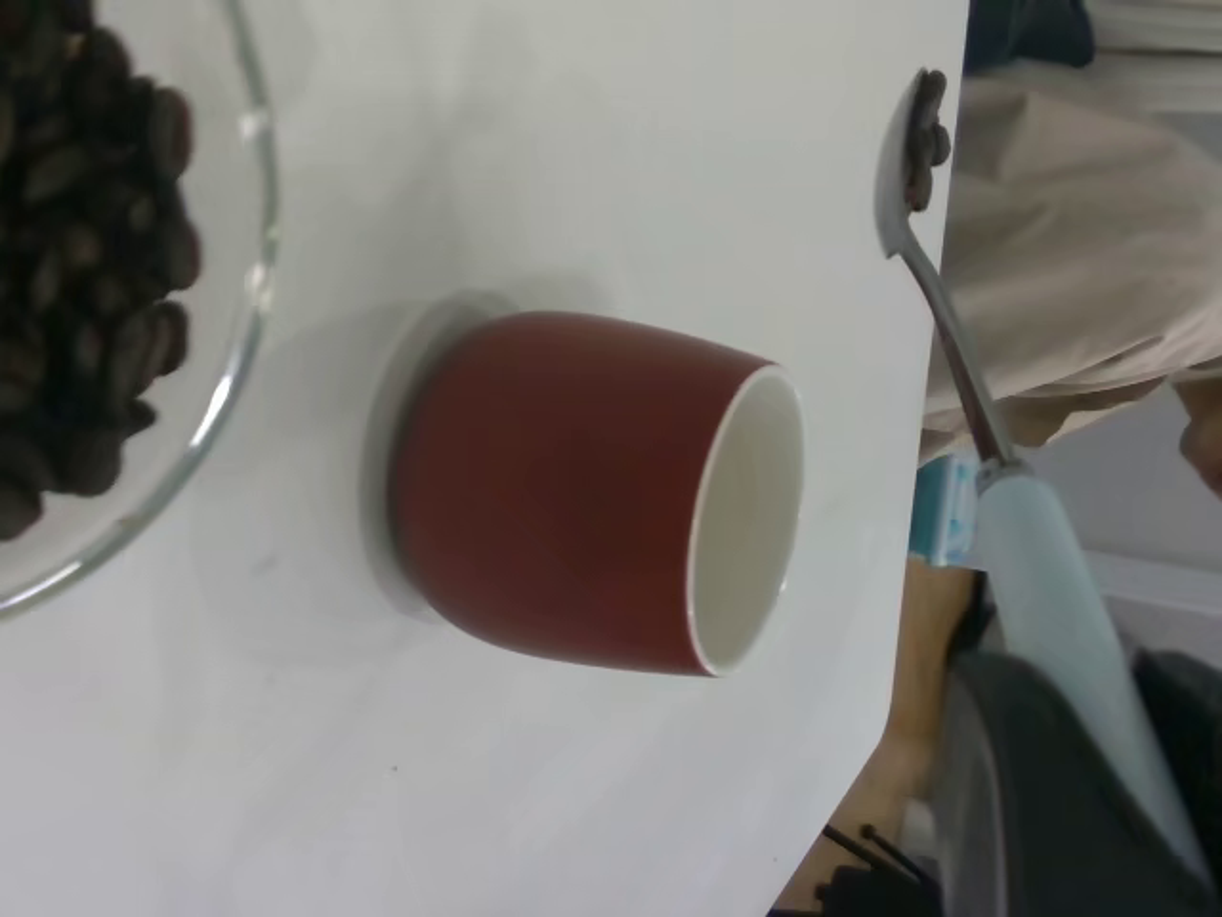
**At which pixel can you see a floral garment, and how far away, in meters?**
I can't answer that: there isn't a floral garment in the photo.

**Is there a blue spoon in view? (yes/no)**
yes

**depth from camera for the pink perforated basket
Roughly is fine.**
I can't answer that: there isn't a pink perforated basket in the photo.

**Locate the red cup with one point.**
(556, 497)

